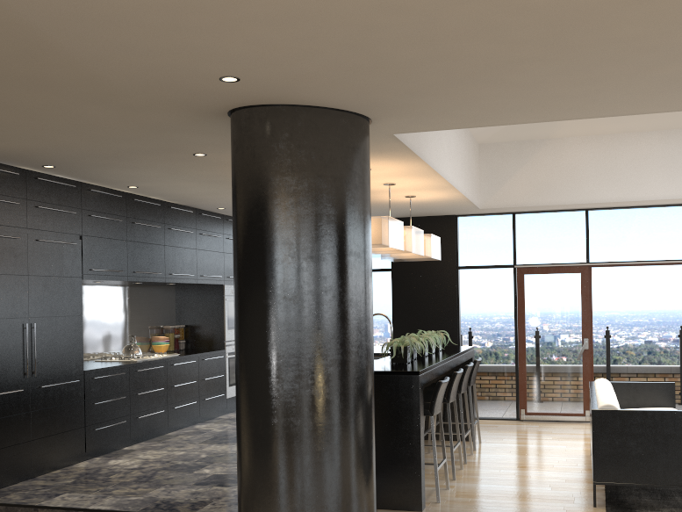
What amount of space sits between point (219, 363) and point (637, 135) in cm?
573

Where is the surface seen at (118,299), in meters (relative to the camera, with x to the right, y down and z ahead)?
(-2.49, 0.49, 8.74)

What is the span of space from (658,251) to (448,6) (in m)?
7.59

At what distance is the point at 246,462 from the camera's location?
442cm

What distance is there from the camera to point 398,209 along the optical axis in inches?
380

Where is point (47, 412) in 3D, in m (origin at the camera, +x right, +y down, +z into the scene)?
(-2.45, 1.31, 6.46)

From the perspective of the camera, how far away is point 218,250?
9.62 metres

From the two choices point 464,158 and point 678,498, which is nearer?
point 678,498

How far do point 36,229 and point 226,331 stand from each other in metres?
3.61

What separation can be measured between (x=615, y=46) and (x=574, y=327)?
22.3ft

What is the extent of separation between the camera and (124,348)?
8.12m

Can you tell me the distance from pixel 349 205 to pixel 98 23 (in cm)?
188

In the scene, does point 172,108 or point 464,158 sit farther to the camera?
point 464,158

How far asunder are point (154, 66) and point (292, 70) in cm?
65

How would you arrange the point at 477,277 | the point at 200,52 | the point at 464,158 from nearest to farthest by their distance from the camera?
the point at 200,52 → the point at 464,158 → the point at 477,277

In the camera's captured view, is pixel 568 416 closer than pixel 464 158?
No

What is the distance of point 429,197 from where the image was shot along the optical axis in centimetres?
855

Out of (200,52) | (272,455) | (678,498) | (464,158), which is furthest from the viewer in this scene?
(464,158)

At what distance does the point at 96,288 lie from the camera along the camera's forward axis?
835 cm

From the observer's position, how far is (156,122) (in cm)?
487

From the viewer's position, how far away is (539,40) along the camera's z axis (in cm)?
344

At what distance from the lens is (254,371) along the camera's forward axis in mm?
4411

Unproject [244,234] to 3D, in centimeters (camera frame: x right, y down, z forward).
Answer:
(-55, -12, 449)
